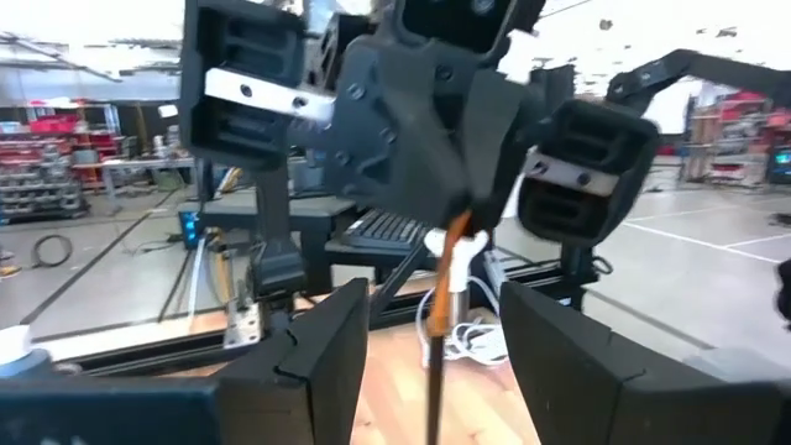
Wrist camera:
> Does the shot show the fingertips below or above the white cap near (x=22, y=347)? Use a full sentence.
In the shot, the fingertips are above the white cap near (x=22, y=347).
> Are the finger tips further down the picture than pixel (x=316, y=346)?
No.
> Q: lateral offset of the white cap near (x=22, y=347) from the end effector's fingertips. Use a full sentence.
I need to move sideways to line up with the white cap near (x=22, y=347), and the move is 34.9cm to the left.
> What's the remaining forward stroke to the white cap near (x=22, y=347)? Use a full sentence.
Along where the gripper points, the separation between its tips and the white cap near (x=22, y=347) is 20.0cm.
